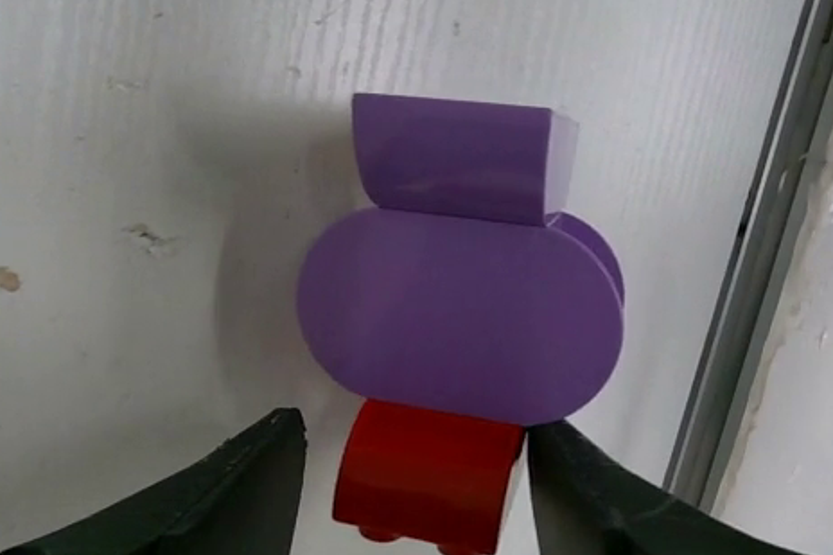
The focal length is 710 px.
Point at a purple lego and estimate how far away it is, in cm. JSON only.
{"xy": [465, 158], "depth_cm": 11.8}
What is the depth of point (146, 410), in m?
0.153
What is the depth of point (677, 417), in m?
0.249
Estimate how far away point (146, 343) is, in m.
0.149
